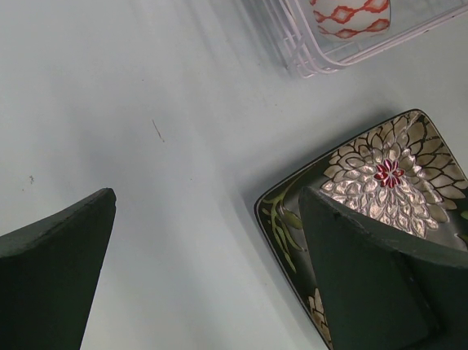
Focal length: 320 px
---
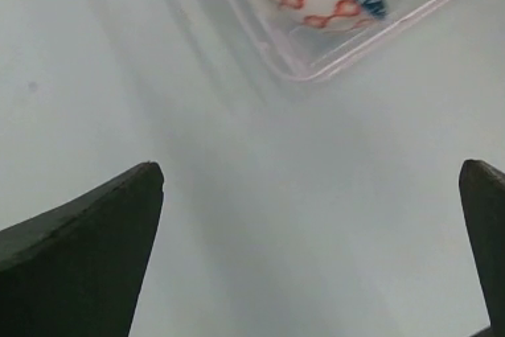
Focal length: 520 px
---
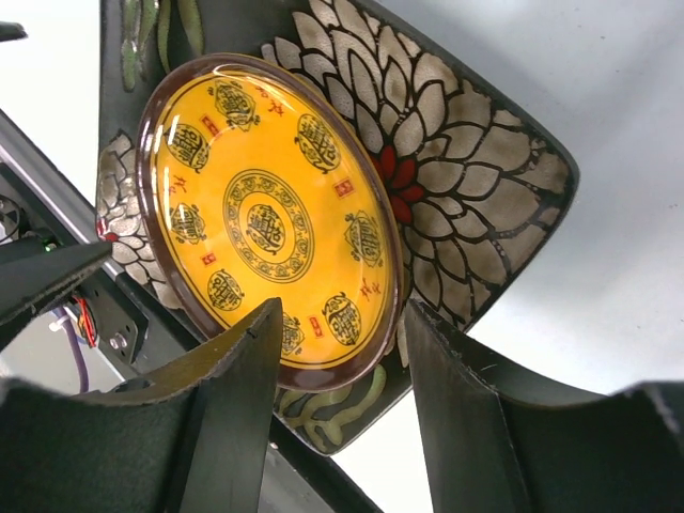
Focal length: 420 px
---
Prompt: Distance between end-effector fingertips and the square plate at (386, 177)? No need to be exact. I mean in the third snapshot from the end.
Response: Around 25cm to the square plate at (386, 177).

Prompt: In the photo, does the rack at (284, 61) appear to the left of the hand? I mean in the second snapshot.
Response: Yes

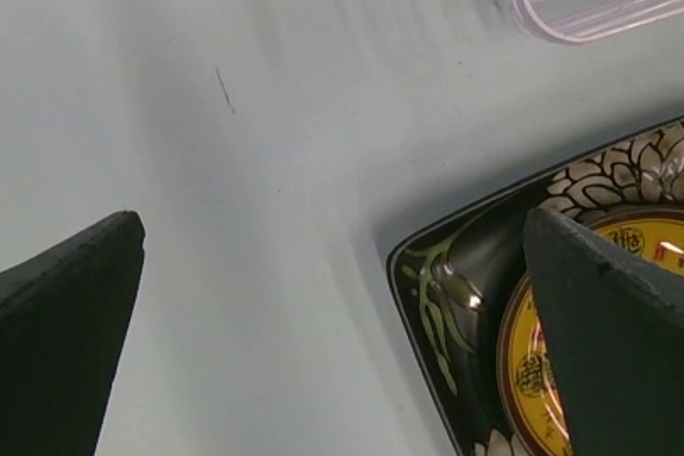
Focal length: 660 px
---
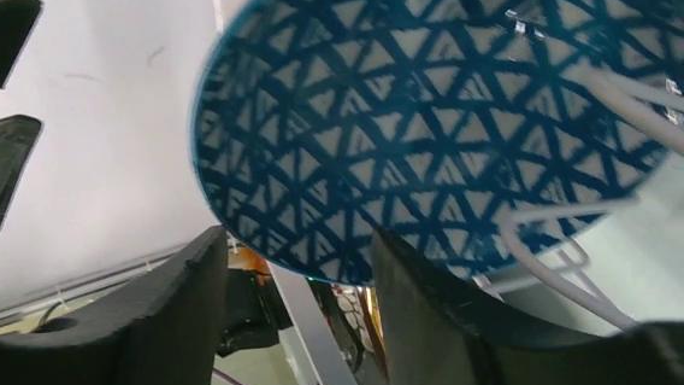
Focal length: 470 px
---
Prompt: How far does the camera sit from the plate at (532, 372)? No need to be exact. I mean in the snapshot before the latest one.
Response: Close to 33cm.

